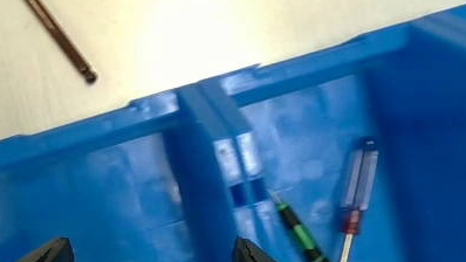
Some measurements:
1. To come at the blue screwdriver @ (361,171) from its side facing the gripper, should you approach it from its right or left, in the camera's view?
left
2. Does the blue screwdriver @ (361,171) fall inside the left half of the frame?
no
